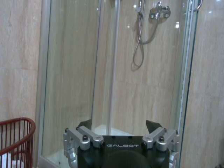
Operator: farther from camera: the hose at column 138, row 38 or the surface at column 197, row 104?
Robot: the hose at column 138, row 38
Operator: quick check: the surface at column 147, row 90 or the surface at column 42, row 24 closer to cam?
Robot: the surface at column 42, row 24
Operator: distance from camera to the surface at column 156, row 22?
Robot: about 107.4 centimeters
Operator: The surface at column 138, row 41 vs the surface at column 203, row 56, which is nearer the lens?
Robot: the surface at column 203, row 56
Operator: Tell me how far into the scene the surface at column 60, row 138 sits, measured from the camera.
Robot: about 65.6 centimeters
Operator: For the log: distance between the surface at column 203, row 56 and the hose at column 138, row 38?
Robot: about 63.1 centimeters
